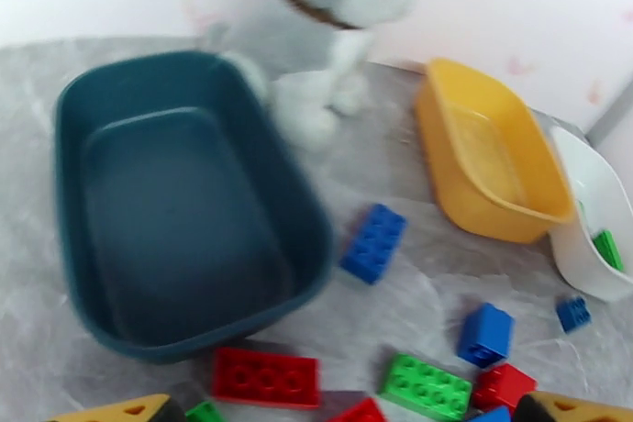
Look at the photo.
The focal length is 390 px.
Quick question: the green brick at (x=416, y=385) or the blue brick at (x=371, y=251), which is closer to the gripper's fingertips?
The green brick.
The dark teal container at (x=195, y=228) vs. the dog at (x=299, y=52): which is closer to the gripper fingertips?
The dark teal container.
